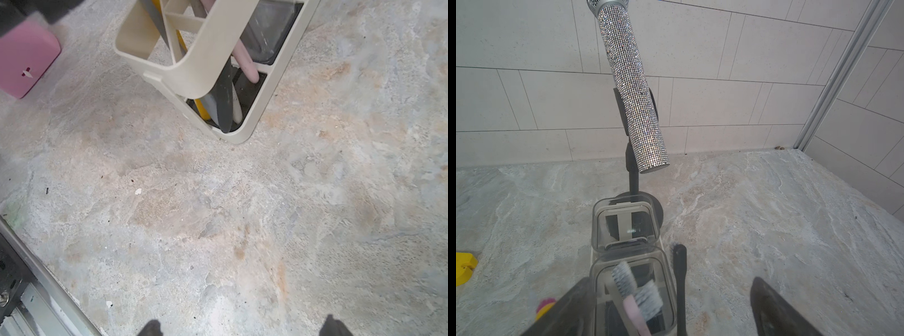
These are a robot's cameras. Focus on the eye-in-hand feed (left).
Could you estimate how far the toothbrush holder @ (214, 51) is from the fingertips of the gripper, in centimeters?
16.4 cm
